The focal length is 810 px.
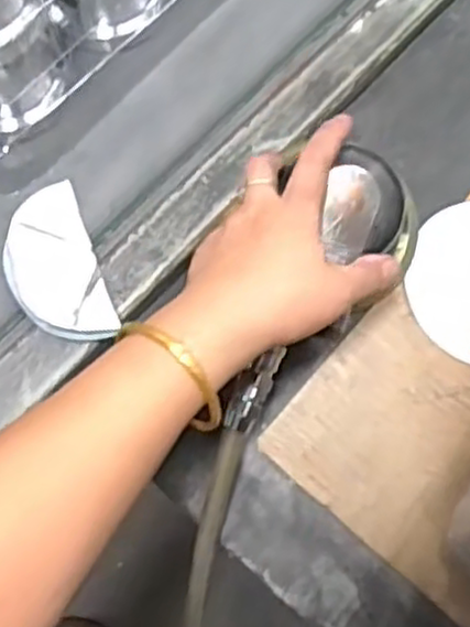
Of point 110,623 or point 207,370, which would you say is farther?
point 110,623

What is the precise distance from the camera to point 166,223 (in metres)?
0.535

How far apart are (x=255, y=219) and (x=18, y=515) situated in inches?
7.82

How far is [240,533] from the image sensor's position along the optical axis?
0.493 meters

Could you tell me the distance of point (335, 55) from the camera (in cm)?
58.6

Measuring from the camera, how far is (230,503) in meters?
0.499

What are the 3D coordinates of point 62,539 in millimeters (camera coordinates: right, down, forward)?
(-70, 91, 329)

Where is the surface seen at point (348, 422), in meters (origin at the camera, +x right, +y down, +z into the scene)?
(0.071, 0.068, 0.518)

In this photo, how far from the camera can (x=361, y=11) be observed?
0.601m

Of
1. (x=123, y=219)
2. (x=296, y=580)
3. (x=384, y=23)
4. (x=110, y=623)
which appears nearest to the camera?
(x=296, y=580)

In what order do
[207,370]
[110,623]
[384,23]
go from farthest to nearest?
1. [110,623]
2. [384,23]
3. [207,370]

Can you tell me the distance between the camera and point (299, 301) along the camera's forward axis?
402 mm

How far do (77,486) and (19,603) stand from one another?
0.048 meters

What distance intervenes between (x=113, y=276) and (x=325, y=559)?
0.708 ft

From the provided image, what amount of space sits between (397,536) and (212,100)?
315mm

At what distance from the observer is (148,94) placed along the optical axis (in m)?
0.565

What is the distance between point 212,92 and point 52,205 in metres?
0.143

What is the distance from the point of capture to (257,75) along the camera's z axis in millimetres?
580

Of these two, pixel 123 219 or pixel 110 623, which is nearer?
pixel 123 219

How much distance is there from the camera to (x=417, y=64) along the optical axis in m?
0.610

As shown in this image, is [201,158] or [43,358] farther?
[201,158]

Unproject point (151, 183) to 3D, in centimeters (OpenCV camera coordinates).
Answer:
(-5.8, -9.1, 55.2)

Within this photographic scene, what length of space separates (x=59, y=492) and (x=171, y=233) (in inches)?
9.55
